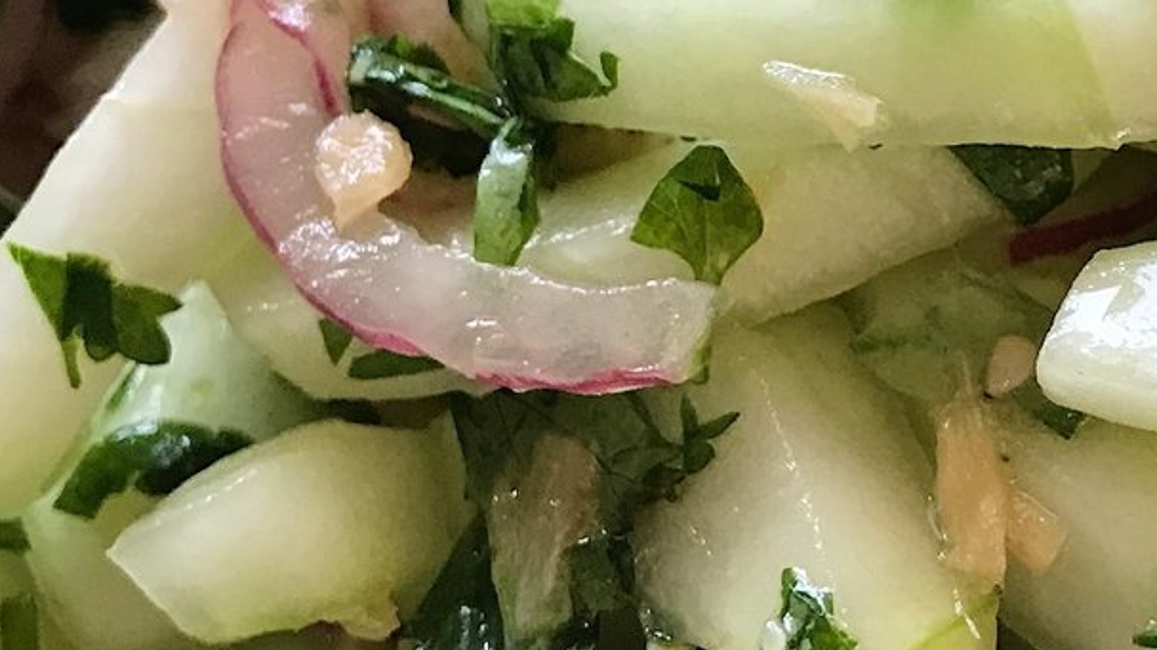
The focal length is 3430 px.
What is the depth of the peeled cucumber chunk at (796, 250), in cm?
17.2
